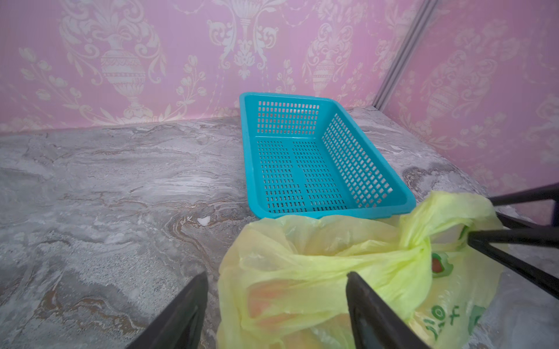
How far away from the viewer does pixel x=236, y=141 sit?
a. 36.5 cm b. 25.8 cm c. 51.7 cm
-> c
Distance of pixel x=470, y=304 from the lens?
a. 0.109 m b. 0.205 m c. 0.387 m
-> b
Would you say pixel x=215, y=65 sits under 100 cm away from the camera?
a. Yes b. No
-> a
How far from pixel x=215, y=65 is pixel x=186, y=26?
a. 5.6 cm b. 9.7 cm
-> b
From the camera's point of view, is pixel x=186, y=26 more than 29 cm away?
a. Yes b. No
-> a
